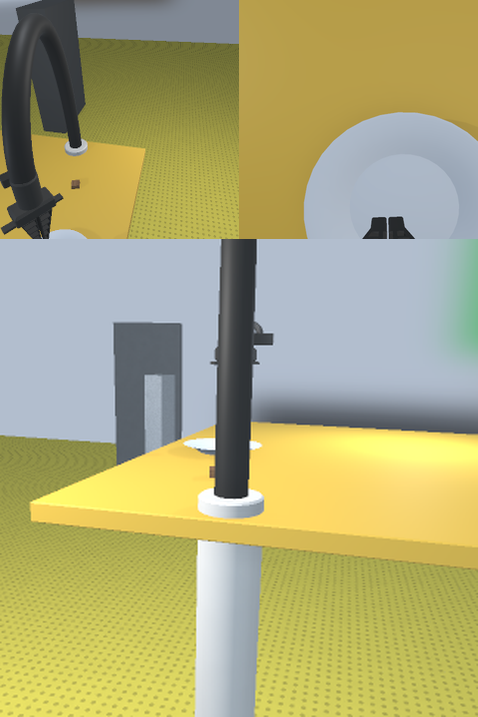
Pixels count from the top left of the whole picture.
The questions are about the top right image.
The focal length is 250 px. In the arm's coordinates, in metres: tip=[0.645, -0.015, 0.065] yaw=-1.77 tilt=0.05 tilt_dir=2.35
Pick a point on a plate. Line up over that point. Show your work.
Plate: at (406, 181)
Spot straight below the gripper: (388, 188)
Offset right in the picture ≈ 0.016 m
Offset up in the picture ≈ 0.005 m
Picture right, in the arm's axes = (cos(yaw), sin(yaw)) = (cos(-1.77), sin(-1.77)) = (-0.198, -0.980)
Picture up, in the arm's axes = (-sin(yaw), cos(yaw)) = (0.980, -0.198)
Move = offset right × picture right + offset up × picture up = 0.016 × (-0.198, -0.980) + 0.005 × (0.980, -0.198) = (0.002, -0.017) m
Target = tip + move = (0.645, -0.015) + (0.002, -0.017) = (0.647, -0.032) m
Length of the move = √(0.002² + (-0.017)²) = 0.017 m
Lined up to begin with (within 0.02 m)? 0.017 < 0.02, so yes
